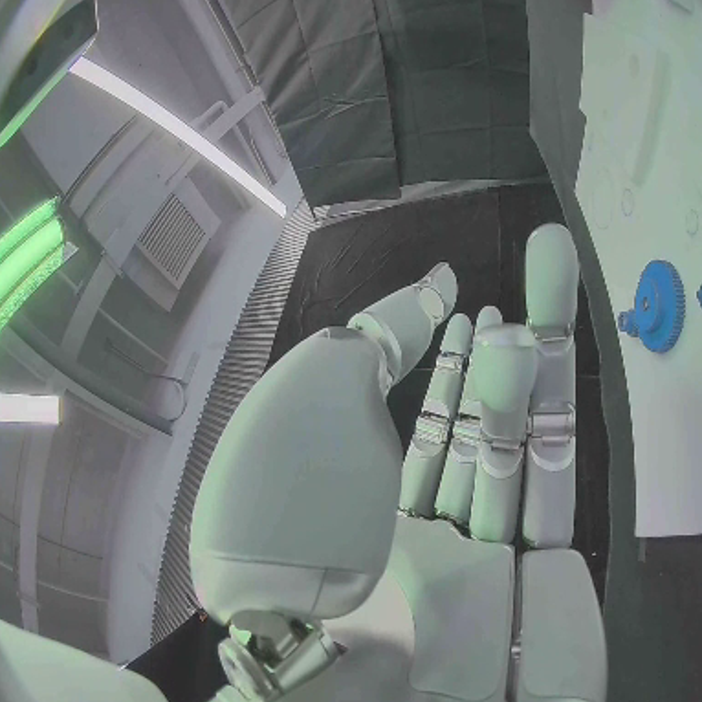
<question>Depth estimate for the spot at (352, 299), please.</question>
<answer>about 109.7 cm</answer>
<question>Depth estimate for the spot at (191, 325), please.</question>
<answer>about 176.2 cm</answer>
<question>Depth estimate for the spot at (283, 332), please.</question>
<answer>about 125.0 cm</answer>
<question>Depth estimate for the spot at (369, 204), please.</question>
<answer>about 133.3 cm</answer>
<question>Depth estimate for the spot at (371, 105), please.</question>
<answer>about 86.2 cm</answer>
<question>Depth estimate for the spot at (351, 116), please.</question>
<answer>about 93.1 cm</answer>
